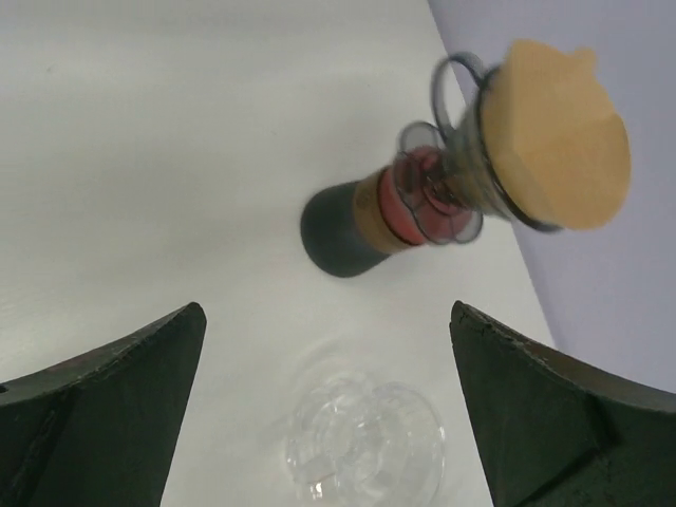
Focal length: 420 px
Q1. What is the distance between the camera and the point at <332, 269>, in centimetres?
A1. Approximately 39 centimetres.

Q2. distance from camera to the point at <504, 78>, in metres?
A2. I'd estimate 0.22 metres.

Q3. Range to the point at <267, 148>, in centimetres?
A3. The point at <267, 148> sits about 39 centimetres away.

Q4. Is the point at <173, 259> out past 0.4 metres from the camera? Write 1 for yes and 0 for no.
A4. 0

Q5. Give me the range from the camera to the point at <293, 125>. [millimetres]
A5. 410 millimetres, roughly.

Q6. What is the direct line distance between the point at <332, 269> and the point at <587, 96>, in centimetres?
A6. Straight line: 24 centimetres.

